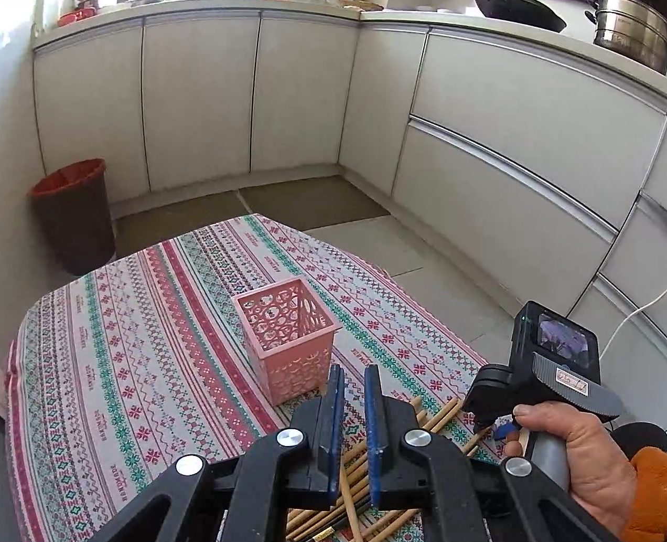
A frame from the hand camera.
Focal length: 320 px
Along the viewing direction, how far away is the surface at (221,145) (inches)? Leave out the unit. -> 43.1
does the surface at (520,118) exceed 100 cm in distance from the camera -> Nope
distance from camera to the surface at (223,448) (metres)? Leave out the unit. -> 0.270
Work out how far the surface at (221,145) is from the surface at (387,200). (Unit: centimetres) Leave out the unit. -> 66.7
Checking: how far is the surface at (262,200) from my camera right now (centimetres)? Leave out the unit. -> 122.0
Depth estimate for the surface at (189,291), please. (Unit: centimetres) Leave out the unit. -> 43.0
